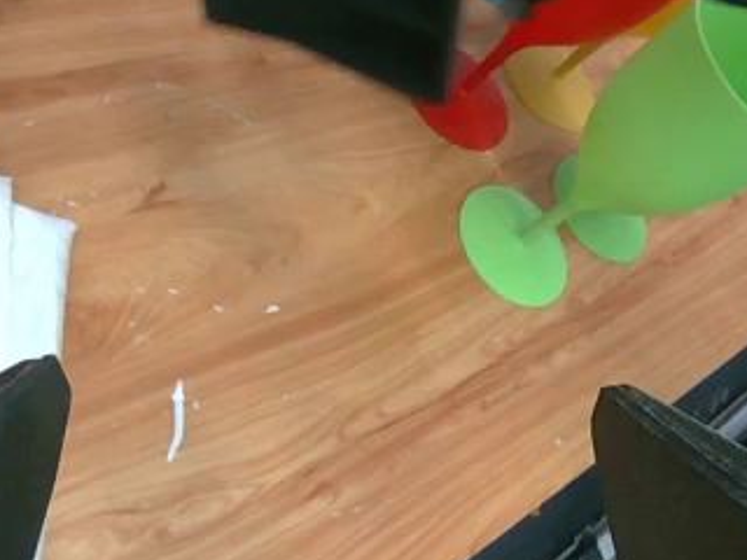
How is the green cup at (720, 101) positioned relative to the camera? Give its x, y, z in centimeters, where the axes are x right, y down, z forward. [15.3, -7.2, 35.7]
